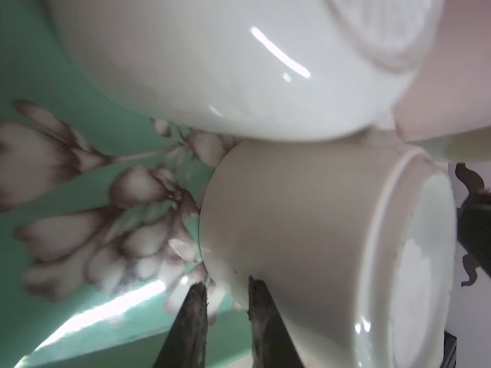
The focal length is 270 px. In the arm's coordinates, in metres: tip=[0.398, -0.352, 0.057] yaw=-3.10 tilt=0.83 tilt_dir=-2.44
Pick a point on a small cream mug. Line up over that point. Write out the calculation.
Small cream mug: at (329, 250)
Going straight down, the gripper lands at: (172, 266)
Error right in the picture ≈ 0.013 m
Error up in the picture ≈ 0.022 m
Picture right, in the arm's axes = (cos(yaw), sin(yaw)) = (cos(-3.10), sin(-3.10)) = (-0.999, -0.042)
Picture up, in the arm's axes = (-sin(yaw), cos(yaw)) = (0.042, -0.999)
Move = error right · picture right + error up · picture up = 0.013 · (-0.999, -0.042) + 0.022 · (0.042, -0.999) = (-0.012, -0.023) m
New position = tip + move = (0.398, -0.352) + (-0.012, -0.023) = (0.386, -0.375) m
Length of the move = √((-0.012)² + (-0.023)²) = 0.026 m
Already lined up (within 0.02 m)? 0.026 ≥ 0.02, so no
